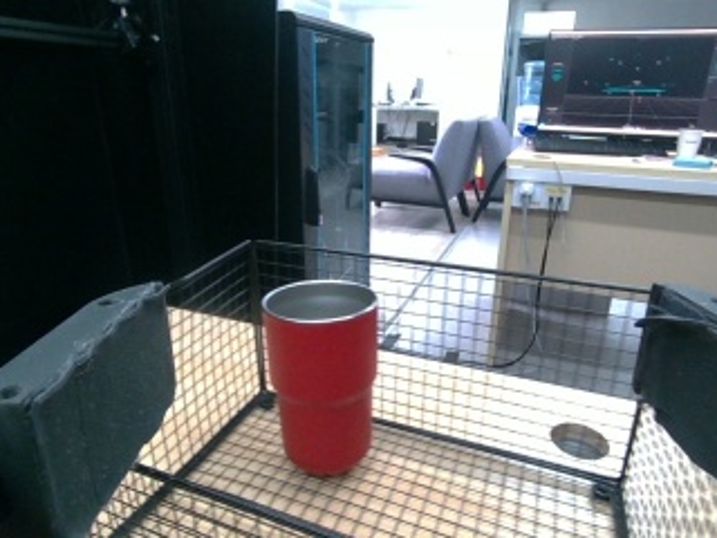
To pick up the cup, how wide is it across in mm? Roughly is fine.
around 76 mm

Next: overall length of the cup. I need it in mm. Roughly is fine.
around 149 mm

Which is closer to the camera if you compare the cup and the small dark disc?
the cup

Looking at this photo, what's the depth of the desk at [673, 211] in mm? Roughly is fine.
around 1417 mm

